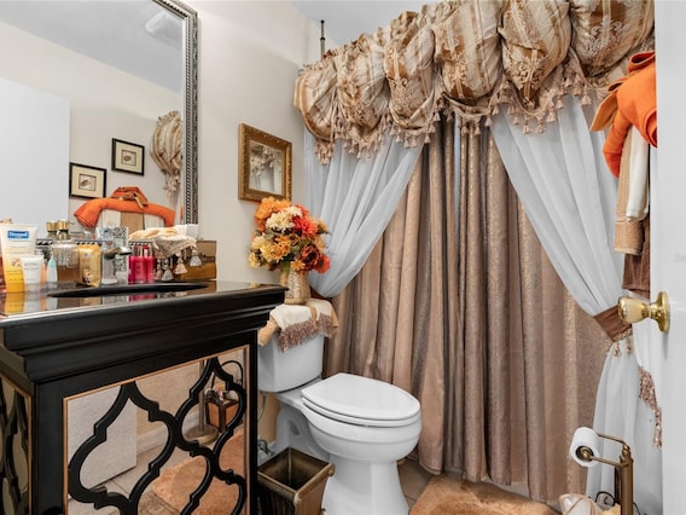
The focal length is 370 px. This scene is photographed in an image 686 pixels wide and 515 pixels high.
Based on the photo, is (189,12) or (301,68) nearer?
(189,12)

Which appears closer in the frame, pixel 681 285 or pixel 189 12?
pixel 681 285

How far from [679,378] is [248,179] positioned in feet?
5.71

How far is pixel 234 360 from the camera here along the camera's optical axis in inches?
43.3

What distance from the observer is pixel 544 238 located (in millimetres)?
1579

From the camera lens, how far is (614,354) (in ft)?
4.69

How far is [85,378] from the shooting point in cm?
76

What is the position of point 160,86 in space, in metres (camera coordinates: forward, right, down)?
(1.51, -0.75, -0.70)

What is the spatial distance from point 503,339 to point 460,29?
1.33 meters

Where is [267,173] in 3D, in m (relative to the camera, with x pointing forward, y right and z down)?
(1.99, -0.41, -0.45)

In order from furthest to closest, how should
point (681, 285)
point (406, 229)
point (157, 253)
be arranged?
point (406, 229) → point (157, 253) → point (681, 285)

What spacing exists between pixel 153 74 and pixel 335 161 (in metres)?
0.97

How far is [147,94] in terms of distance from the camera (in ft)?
4.82

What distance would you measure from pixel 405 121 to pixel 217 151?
0.90 meters

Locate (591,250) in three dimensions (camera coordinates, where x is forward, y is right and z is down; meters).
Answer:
(1.48, 0.96, -0.03)

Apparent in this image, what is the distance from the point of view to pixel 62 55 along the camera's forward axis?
1216mm

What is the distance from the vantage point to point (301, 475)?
1.54 m

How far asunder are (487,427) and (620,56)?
5.30 ft

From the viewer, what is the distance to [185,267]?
142 cm

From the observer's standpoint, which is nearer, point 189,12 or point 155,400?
point 155,400

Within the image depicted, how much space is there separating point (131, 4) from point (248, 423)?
1608mm

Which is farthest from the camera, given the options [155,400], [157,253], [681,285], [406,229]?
[406,229]

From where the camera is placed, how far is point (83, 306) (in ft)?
2.45
